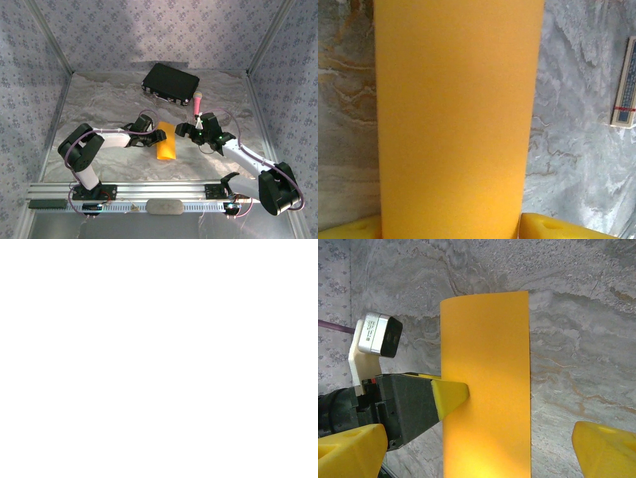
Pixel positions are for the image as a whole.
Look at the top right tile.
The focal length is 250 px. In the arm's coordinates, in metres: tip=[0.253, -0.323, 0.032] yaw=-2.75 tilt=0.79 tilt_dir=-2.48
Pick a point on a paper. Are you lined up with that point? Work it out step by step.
Paper: at (456, 121)
Going straight down, the gripper lands at: (454, 227)
Error right in the picture ≈ -0.013 m
Error up in the picture ≈ 0.045 m
Picture right, in the arm's axes = (cos(yaw), sin(yaw)) = (cos(-2.75), sin(-2.75)) = (-0.924, -0.382)
Picture up, in the arm's axes = (-sin(yaw), cos(yaw)) = (0.382, -0.924)
Move = error right × picture right + error up × picture up = -0.013 × (-0.924, -0.382) + 0.045 × (0.382, -0.924) = (0.029, -0.037) m
New position = tip + move = (0.253, -0.323) + (0.029, -0.037) = (0.282, -0.360) m
Distance to move = √(0.029² + (-0.037)²) = 0.047 m
Lined up (within 0.02 m)? 0.047 ≥ 0.02, so no
